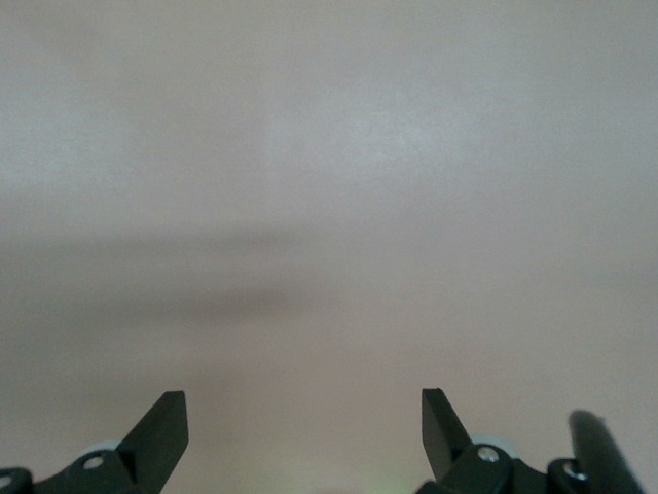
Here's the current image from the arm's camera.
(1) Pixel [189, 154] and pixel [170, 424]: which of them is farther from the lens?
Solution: Pixel [189, 154].
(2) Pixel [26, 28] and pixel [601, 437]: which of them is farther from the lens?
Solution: Pixel [26, 28].
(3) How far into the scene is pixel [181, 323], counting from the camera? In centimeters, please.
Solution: 62.0 cm.
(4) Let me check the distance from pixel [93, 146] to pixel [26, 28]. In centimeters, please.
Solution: 17.5 cm.
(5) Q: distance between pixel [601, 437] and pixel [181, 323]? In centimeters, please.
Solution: 56.4 cm.
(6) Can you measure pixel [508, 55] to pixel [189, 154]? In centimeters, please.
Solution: 48.3 cm.
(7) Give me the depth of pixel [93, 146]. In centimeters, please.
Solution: 57.3 cm.
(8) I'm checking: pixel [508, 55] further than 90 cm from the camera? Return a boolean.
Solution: False
